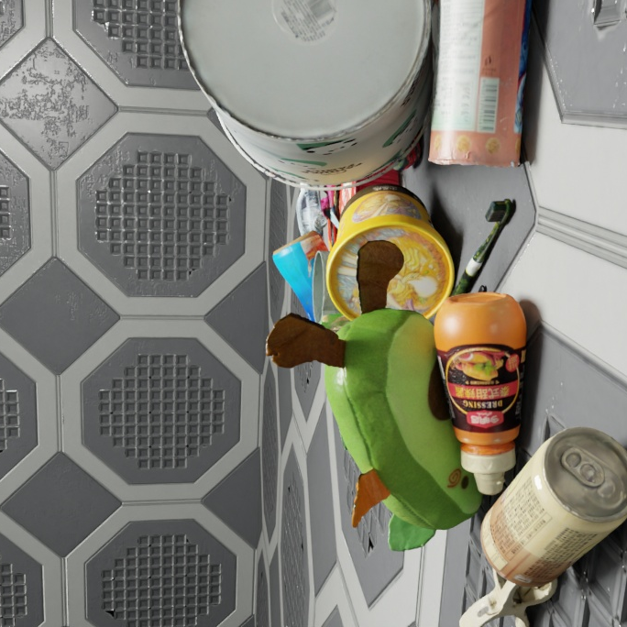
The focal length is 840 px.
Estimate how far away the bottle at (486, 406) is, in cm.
61.8
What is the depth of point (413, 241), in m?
0.76
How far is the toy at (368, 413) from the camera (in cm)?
65.8
